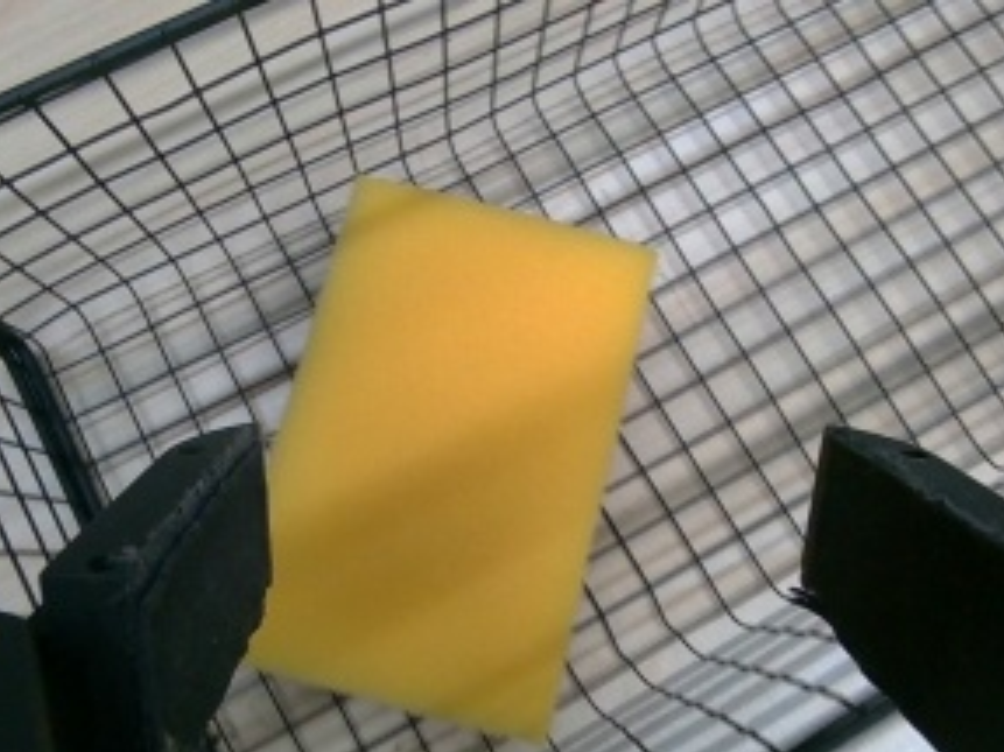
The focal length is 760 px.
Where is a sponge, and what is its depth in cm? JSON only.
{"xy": [439, 466], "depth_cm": 15.7}
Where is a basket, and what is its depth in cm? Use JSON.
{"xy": [907, 176], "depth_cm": 20.6}
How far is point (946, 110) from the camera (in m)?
0.210
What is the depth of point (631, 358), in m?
0.164
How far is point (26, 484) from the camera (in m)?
0.184
